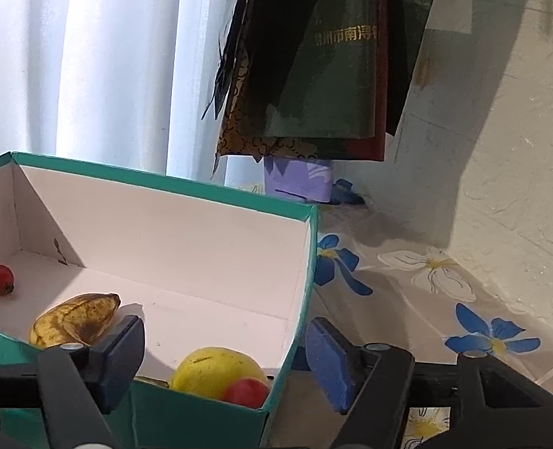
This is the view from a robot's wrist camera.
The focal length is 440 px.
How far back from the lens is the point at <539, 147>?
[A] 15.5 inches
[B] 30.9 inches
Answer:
[A]
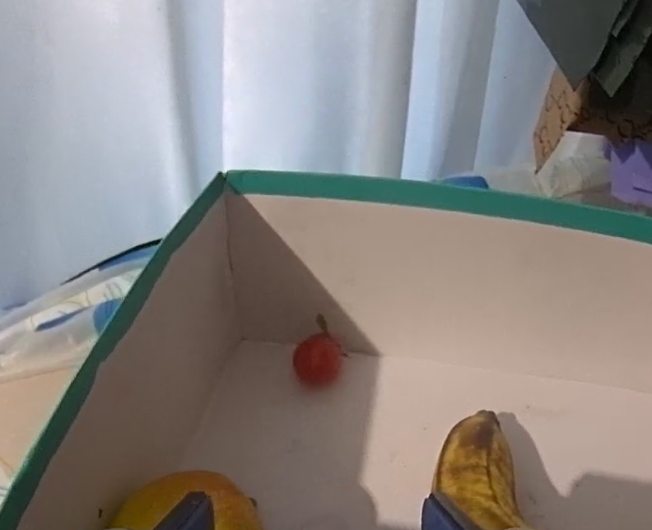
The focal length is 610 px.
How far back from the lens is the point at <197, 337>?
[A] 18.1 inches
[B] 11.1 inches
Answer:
[B]
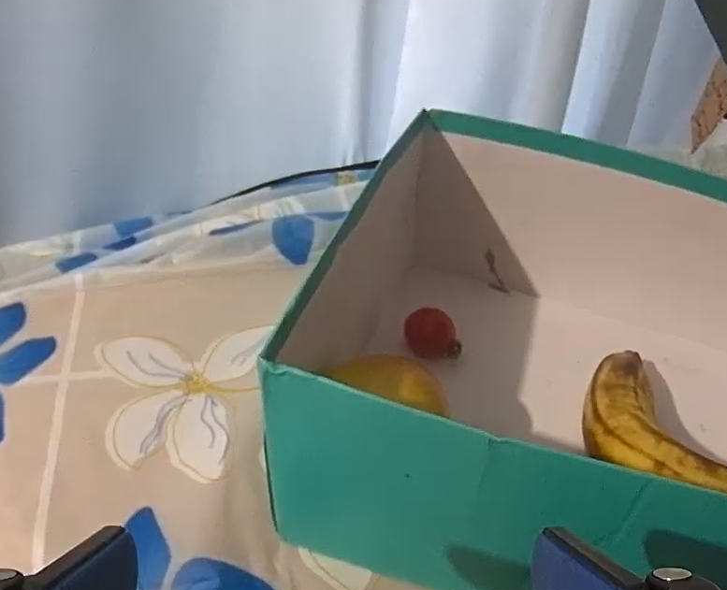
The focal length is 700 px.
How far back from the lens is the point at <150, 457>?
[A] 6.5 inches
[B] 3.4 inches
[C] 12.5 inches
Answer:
[C]
